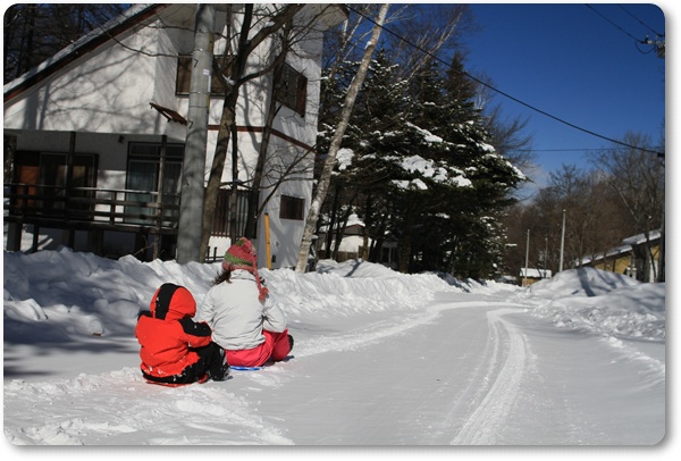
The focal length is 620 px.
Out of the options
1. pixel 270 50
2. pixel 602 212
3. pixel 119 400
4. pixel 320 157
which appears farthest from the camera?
pixel 602 212

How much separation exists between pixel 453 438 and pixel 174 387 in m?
2.36

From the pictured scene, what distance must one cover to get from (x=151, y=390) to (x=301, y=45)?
53.0 feet

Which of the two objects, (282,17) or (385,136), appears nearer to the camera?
(282,17)

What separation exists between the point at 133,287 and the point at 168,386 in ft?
14.4

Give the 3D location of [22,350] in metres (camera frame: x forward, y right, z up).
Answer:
(6.11, -3.16, -1.19)

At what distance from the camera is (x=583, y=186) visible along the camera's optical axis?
3538cm

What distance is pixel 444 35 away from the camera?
24234 millimetres

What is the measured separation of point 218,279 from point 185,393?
4.77 feet

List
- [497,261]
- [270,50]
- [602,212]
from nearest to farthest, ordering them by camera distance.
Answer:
[270,50] < [602,212] < [497,261]

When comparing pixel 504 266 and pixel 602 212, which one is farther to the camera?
pixel 504 266

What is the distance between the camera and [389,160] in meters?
27.1

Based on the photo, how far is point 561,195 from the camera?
1777 inches

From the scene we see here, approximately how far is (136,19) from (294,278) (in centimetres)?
918

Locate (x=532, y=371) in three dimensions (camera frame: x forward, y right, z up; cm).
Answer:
(756, 237, -174)

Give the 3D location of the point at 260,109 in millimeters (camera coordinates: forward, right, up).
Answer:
(19062, -2480, 3746)

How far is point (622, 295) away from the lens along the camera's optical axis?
1909 cm

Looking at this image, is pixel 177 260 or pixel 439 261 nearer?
pixel 177 260

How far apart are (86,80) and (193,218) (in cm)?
1000

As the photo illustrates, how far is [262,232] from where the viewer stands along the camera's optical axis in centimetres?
1958

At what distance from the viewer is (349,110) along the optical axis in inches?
685

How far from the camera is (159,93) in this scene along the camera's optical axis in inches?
714

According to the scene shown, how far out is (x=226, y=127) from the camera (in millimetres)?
14094
